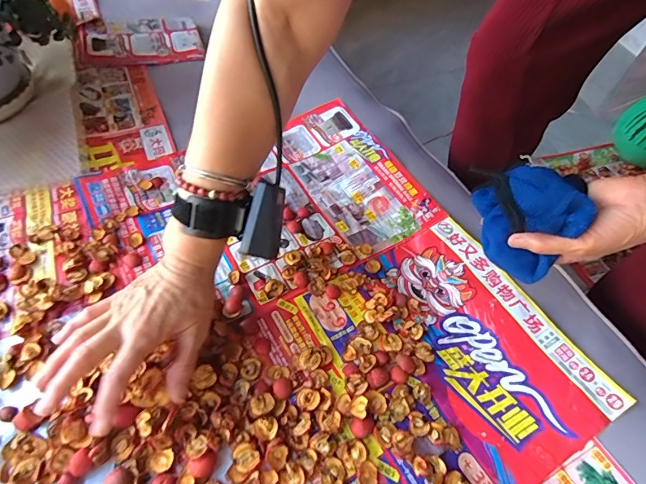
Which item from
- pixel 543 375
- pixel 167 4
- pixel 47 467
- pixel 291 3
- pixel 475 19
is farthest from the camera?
pixel 475 19

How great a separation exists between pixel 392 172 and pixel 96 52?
1.902 feet

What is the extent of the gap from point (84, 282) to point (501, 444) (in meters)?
0.465

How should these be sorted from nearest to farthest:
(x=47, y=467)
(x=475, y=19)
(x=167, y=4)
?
(x=47, y=467) → (x=167, y=4) → (x=475, y=19)

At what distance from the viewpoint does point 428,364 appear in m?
0.412

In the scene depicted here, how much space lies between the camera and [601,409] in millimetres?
390

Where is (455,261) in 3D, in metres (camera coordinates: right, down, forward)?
(0.166, 0.024, 0.482)

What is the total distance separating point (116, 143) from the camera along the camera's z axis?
0.565 metres

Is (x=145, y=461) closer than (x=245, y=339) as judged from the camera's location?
Yes

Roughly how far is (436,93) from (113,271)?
3.689 feet

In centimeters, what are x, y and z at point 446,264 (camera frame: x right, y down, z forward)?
(15.5, 2.9, 48.2)

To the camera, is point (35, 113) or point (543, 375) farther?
point (35, 113)

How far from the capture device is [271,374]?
1.271ft

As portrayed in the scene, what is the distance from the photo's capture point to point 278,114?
33.5 cm

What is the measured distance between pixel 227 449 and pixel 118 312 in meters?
0.155

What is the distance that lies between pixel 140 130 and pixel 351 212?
34.4 centimetres

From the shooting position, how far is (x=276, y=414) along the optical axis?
362mm

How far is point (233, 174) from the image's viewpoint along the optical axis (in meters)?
0.339

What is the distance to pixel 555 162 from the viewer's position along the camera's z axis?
109.1 centimetres

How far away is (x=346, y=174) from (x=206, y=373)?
33.6cm

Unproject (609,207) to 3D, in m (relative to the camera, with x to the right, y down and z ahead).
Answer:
(0.255, -0.030, 0.344)

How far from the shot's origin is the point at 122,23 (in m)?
0.746

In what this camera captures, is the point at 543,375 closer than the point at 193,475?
No
